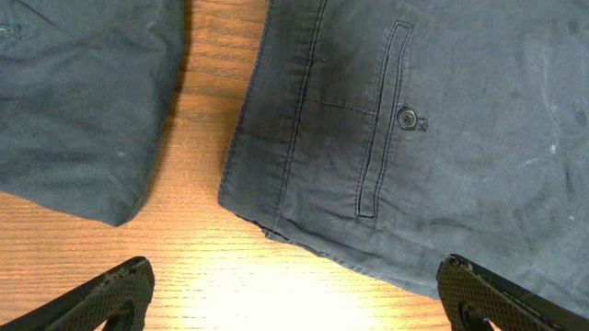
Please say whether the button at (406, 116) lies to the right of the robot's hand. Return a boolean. True
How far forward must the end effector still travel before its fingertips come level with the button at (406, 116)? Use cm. 12.9 centimeters
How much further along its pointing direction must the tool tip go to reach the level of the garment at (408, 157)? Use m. 0.114 meters
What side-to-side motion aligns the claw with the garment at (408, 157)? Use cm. 7.6 centimeters to the right
